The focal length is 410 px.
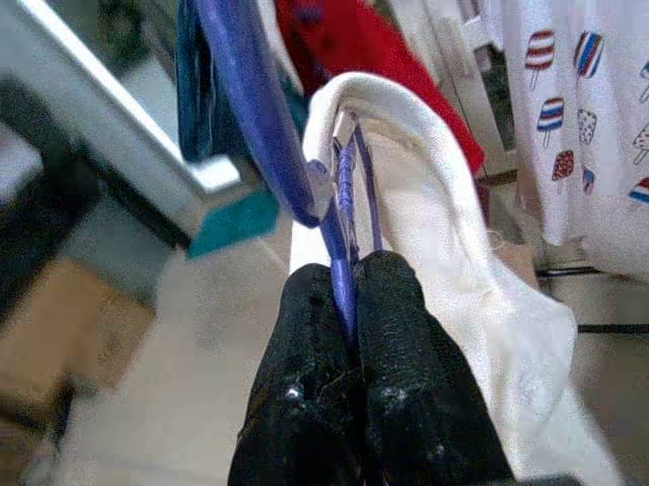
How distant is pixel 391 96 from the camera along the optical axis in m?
0.166

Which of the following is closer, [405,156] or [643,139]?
[405,156]

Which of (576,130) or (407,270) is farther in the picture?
(576,130)

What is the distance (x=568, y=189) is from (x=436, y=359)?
2.349ft

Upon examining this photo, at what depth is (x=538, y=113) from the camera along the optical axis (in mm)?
607

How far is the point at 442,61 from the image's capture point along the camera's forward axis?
1023mm

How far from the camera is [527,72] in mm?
578

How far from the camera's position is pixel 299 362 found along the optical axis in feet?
0.203

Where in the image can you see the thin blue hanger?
(267, 122)

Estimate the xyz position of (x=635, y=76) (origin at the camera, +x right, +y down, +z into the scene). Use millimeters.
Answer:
(361, -188, 474)

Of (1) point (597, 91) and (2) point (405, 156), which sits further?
(1) point (597, 91)

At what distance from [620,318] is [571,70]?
2.004 ft

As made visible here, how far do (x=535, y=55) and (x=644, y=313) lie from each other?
65.0 cm

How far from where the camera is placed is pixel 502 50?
2.011 ft

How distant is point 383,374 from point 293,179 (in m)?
0.032

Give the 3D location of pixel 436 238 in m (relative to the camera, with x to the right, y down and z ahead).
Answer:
(0.051, 0.000, 0.187)

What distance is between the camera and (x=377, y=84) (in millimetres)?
159

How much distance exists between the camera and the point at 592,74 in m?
0.515
